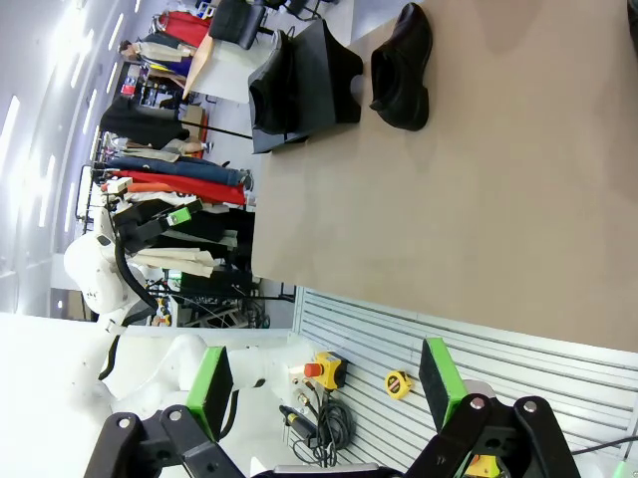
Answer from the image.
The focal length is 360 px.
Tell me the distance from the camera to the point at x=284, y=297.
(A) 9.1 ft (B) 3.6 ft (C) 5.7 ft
A
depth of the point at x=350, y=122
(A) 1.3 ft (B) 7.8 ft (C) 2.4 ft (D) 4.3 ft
C
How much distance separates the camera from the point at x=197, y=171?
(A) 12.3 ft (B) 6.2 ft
B
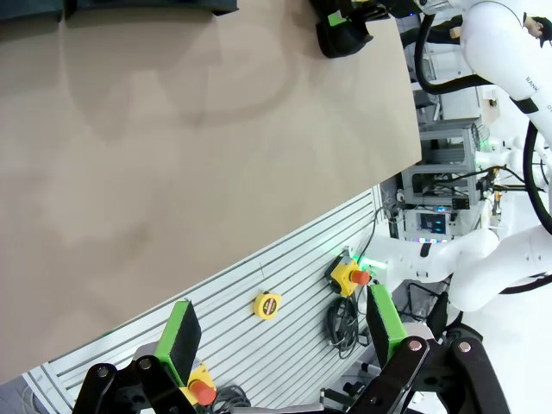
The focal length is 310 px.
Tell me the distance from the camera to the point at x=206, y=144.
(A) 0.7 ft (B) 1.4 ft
B
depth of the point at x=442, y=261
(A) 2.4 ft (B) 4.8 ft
A
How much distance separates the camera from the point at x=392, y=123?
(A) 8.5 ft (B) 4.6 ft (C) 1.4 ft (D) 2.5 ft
D
